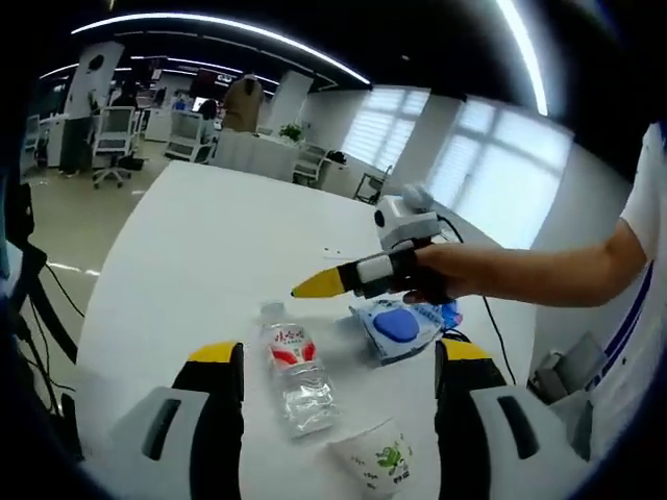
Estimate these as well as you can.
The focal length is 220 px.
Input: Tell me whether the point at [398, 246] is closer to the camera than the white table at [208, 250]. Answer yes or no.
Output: yes
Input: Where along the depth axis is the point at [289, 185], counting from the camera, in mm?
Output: roughly 949 millimetres
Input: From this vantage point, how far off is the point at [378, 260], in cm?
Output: roughly 21.4 centimetres
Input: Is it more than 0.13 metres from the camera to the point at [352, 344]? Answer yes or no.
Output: yes
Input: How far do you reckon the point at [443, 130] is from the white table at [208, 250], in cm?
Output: roughly 338.5 centimetres
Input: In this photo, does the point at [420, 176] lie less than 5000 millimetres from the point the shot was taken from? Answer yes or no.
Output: yes
